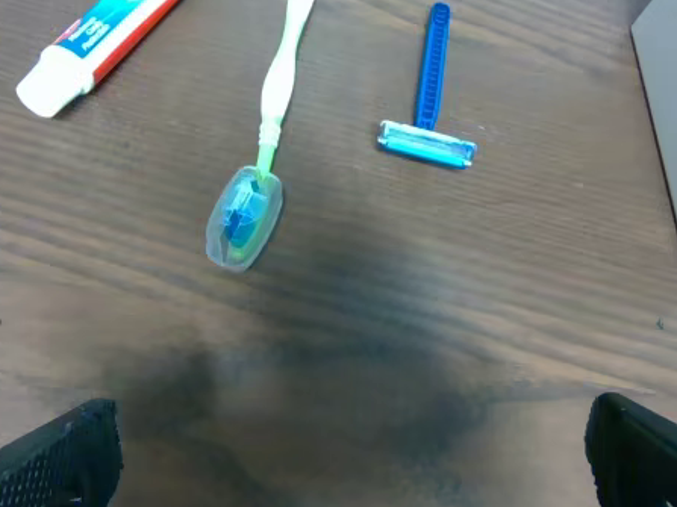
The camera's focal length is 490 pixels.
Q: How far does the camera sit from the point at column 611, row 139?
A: roughly 0.260 m
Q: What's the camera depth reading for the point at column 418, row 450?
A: roughly 0.175 m
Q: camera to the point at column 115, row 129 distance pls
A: roughly 0.211 m
